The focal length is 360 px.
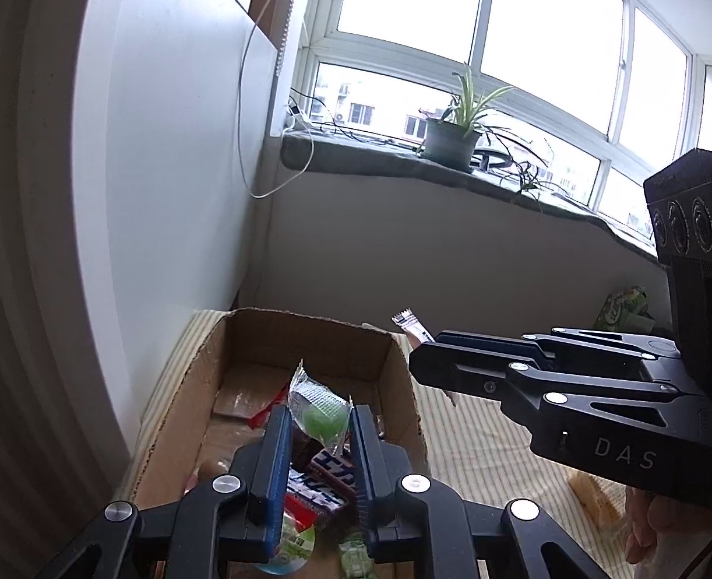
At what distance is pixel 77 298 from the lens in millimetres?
151

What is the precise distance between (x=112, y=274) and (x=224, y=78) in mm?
288

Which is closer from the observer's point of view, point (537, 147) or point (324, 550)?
point (324, 550)

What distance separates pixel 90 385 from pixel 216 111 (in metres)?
0.32

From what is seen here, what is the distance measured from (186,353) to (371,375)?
0.645 feet

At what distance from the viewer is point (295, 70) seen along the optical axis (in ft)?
4.02

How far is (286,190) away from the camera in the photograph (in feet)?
2.54

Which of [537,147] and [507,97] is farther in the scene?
[537,147]

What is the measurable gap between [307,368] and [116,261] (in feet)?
0.71

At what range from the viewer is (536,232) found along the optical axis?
85.6cm

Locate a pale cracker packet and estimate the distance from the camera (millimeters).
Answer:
(593, 490), 249 millimeters

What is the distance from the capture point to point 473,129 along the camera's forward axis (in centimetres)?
81.3

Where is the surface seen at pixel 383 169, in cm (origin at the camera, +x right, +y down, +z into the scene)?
(6.5, -26.7, 77.2)

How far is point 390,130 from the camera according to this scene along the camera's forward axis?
1446mm

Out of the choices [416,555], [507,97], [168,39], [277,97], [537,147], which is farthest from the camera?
[537,147]

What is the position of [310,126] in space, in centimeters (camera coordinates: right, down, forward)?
(-12.4, -48.1, 97.6)

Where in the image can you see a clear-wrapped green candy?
(322,415)

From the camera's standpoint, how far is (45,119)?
0.10 metres

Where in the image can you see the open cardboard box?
[401,390]

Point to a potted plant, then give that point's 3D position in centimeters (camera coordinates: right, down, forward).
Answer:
(450,134), at (23.8, -38.4, 81.0)

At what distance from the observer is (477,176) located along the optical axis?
2.690ft
